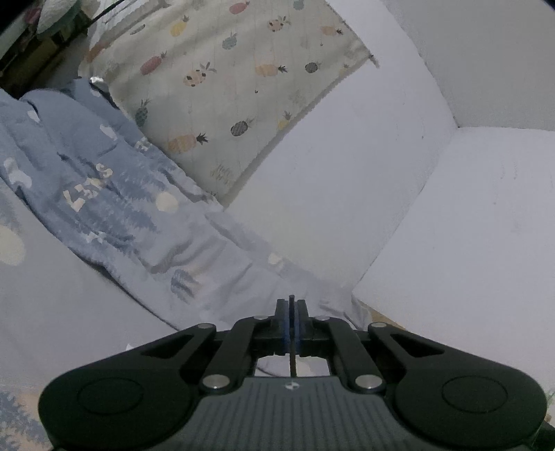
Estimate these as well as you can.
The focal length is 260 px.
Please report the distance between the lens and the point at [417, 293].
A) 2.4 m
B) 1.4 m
B) 1.4 m
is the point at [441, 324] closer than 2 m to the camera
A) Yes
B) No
A) Yes
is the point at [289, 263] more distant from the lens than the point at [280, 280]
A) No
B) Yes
B) Yes
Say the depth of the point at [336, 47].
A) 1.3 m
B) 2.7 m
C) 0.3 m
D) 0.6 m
A) 1.3 m
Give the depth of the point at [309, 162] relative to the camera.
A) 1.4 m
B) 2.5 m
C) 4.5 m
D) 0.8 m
A) 1.4 m
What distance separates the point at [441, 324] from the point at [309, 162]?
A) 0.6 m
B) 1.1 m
B) 1.1 m
